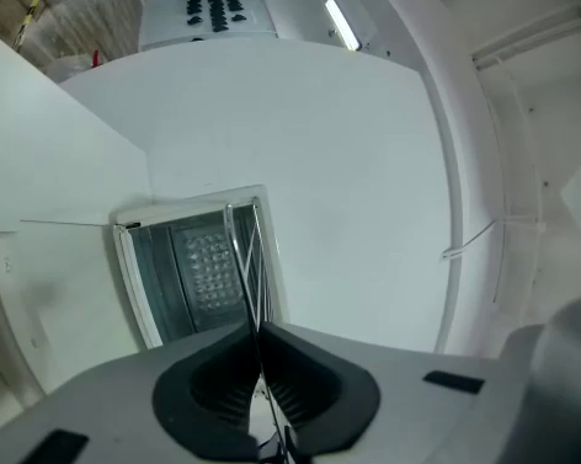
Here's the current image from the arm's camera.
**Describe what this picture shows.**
A wrist-camera view of a black-fingered gripper in front of a large white surface, with an open compartment showing a bumpy clear panel inside and a lit light near the top.

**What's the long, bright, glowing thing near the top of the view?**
It's a lit tube-style light.

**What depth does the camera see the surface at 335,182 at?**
Around 61.1 centimeters.

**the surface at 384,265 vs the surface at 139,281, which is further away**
The surface at 384,265.

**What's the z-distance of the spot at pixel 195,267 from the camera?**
Around 46.1 centimeters.

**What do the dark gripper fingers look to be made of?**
Black rubber or plastic

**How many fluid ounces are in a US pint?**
16 fluid ounces

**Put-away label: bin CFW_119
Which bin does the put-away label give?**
CFW_119

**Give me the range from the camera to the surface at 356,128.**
Around 62.8 centimeters.

